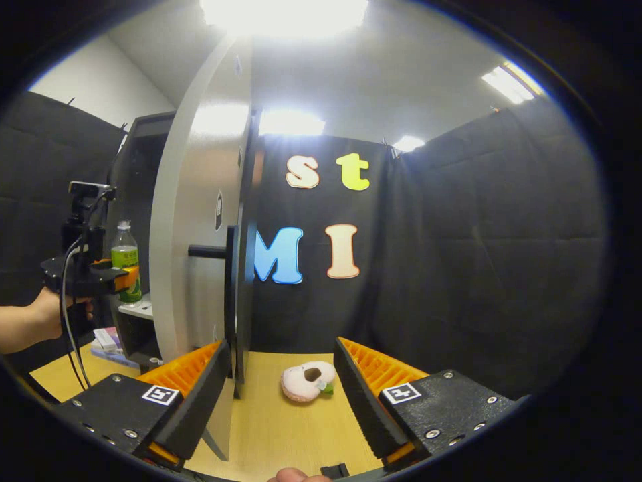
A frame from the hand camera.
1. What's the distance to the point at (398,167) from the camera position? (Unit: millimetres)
1212
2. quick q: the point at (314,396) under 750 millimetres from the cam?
Yep.
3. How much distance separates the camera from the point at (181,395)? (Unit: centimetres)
6
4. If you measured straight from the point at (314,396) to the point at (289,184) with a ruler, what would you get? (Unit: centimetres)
108
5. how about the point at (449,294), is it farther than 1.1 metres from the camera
Nope.
